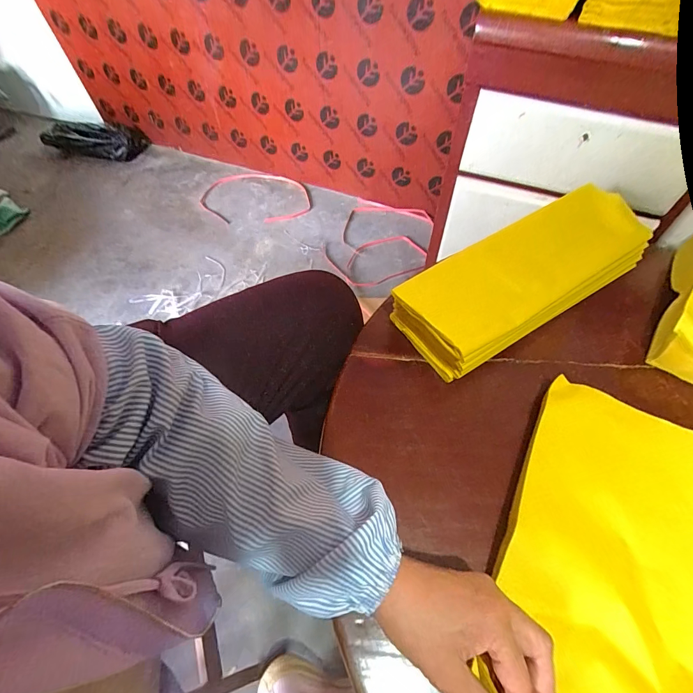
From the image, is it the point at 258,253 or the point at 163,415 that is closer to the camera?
the point at 163,415

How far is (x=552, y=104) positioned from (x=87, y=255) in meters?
1.499

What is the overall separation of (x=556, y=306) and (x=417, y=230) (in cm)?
99.5

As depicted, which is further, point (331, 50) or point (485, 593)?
point (331, 50)

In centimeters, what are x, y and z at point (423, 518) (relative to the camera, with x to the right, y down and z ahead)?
(7.5, 16.9, 35.9)

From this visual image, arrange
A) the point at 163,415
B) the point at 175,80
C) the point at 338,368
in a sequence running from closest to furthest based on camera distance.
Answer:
1. the point at 163,415
2. the point at 338,368
3. the point at 175,80

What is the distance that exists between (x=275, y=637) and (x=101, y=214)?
1537 mm

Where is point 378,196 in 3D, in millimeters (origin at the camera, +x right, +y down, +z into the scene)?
(124, -577, 1402)

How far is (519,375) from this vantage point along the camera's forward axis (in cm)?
43.9

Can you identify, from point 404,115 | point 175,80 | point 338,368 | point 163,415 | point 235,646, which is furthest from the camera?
point 175,80

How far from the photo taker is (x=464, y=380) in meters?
0.433

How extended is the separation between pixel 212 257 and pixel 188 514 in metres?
1.213

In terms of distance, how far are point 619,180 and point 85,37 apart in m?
1.791

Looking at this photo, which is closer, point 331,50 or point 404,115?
point 404,115

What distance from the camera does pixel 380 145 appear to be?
1.246 m

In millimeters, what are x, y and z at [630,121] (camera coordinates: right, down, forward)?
(399, -316, 514)

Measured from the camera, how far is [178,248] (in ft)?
4.348

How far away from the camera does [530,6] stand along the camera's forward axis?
47.0cm

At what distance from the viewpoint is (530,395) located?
1.387 feet

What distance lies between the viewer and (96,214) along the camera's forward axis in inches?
56.50

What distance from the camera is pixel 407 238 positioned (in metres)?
1.341

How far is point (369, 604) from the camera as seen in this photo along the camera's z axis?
0.253 m

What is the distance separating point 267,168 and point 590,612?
5.479 feet
